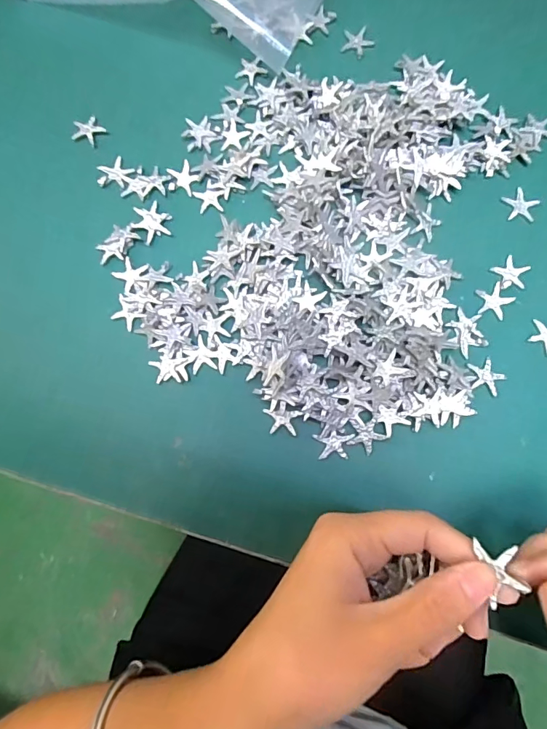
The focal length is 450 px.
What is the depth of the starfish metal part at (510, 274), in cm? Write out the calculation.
Endpoints: (489, 268), (530, 268)
Actual span: about 2.7 cm
Span in pixels = 530 - 489 = 41 px
Distance = focal length * actual span / span in pixels = 450 * 2.7 / 41 = 29.6 cm
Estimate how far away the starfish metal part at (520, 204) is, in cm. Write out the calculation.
Endpoints: (501, 200), (539, 200)
Actual span: about 2.6 cm
Span in pixels = 539 - 501 = 38 px
Distance = focal length * actual span / span in pixels = 450 * 2.6 / 38 = 30.8 cm
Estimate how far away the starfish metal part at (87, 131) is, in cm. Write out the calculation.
Endpoints: (73, 133), (107, 133)
Actual span: about 2.4 cm
Span in pixels = 107 - 73 = 34 px
Distance = focal length * actual span / span in pixels = 450 * 2.4 / 34 = 31.8 cm
